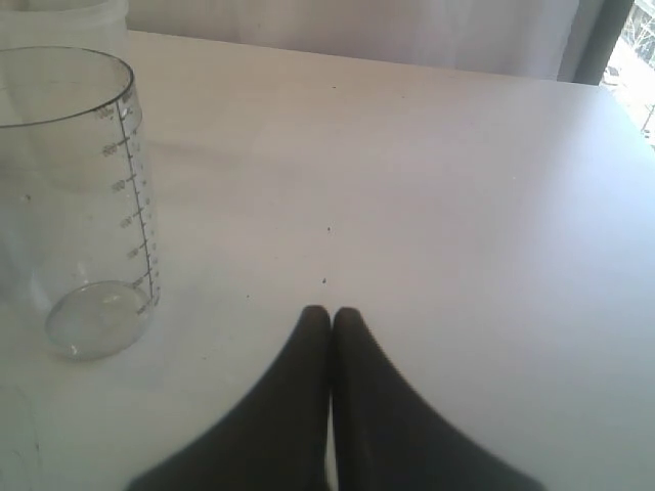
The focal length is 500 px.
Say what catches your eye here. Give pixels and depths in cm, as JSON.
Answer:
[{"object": "measuring cup", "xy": [72, 195], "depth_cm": 20.5}]

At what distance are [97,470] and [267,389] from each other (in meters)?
0.17

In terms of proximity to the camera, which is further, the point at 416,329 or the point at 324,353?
the point at 416,329

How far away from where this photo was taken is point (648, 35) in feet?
4.23

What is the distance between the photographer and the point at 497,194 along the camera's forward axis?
412mm

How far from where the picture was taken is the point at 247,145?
0.45 metres

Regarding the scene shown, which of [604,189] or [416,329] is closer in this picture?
[416,329]

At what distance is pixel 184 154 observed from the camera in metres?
0.43

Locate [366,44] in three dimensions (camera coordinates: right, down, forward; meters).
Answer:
(0.055, -0.243, 0.686)

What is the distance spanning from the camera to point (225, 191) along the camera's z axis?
385 mm

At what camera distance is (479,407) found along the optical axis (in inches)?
9.59

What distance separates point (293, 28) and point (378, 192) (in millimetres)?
385

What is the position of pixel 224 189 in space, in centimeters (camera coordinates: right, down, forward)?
(-7.8, -2.6, 38.7)

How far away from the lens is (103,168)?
21.0 centimetres

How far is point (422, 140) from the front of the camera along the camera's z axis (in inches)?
19.01

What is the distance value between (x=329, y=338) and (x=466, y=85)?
57.2cm

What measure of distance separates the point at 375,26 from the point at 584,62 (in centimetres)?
29.1

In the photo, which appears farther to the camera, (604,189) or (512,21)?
(512,21)
